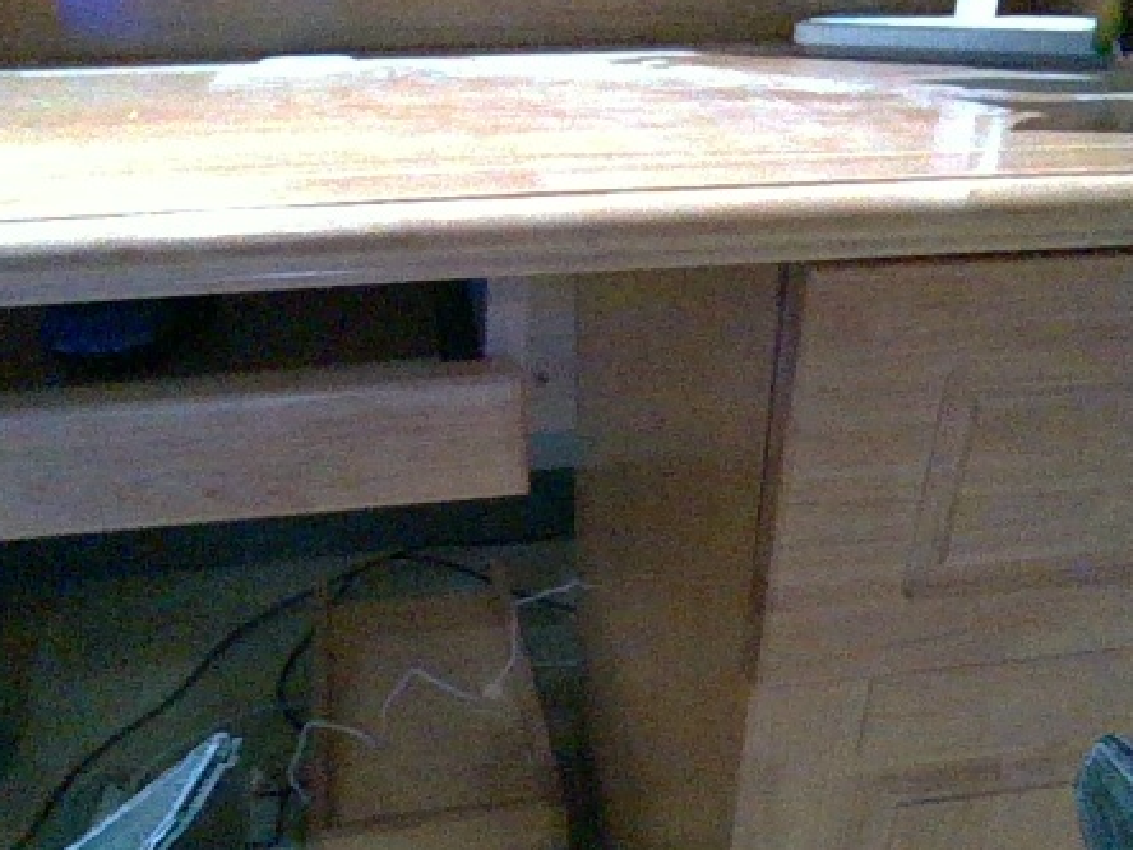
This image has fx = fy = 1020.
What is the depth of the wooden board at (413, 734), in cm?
109.1
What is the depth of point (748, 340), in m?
0.407
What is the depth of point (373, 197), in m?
0.320
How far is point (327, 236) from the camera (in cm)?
30.8
